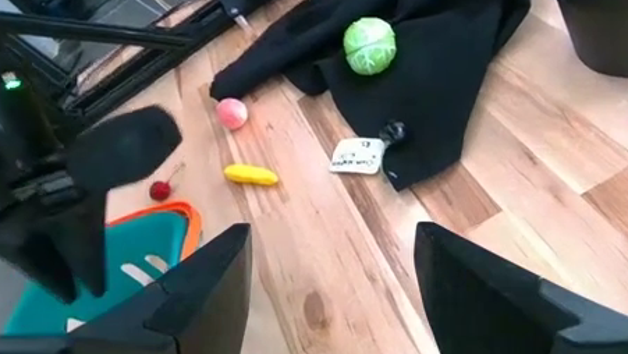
If the robot exchanged the positions of the lime-green ball at (369, 39) and the pink ball at (230, 108), would the lime-green ball at (369, 39) appear on the right or left of the pink ball at (230, 108)? Answer: left
If the pink ball at (230, 108) were pushed sideways until it fit snugly against the lime-green ball at (369, 39), which way would it travel in the photo, left or right? Answer: right
